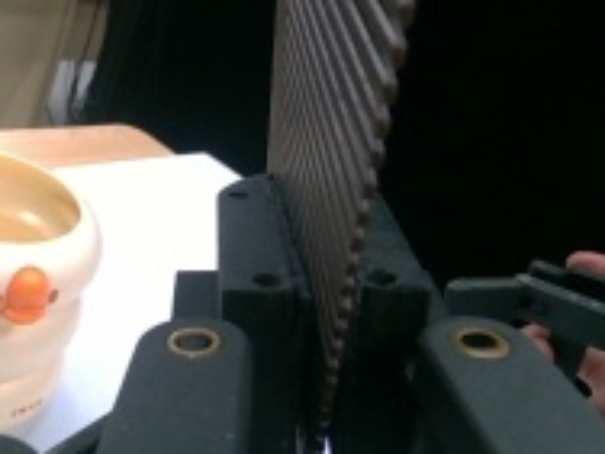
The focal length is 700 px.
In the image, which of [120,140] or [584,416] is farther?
[120,140]

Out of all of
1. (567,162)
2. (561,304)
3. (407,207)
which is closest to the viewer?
(561,304)

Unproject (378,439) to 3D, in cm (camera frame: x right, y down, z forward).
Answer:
(0.9, 2.7, 8.9)

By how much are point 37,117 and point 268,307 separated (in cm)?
198.4

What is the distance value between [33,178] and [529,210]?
3.432 ft

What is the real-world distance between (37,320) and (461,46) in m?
1.107

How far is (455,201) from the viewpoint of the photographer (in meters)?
1.289

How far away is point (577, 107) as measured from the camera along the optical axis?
45.74 inches

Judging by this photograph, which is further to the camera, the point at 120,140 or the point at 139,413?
the point at 120,140

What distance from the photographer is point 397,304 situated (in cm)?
8.5

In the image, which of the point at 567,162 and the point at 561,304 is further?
the point at 567,162

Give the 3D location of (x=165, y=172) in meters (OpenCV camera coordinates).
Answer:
(-0.123, -0.049, 0.614)

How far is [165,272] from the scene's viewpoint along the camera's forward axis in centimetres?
47.4

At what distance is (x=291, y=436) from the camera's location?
0.298 ft

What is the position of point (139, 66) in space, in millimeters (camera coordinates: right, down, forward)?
(-365, -359, 1529)

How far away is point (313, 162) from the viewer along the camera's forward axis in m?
0.089

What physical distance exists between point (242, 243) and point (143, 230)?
1.401ft

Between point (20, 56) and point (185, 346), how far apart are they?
1913 millimetres

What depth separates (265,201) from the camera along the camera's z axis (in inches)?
4.87

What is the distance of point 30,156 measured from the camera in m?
0.575

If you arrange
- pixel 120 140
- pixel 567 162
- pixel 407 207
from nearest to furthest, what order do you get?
pixel 120 140, pixel 567 162, pixel 407 207

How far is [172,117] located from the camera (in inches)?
62.04

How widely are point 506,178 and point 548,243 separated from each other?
0.417ft
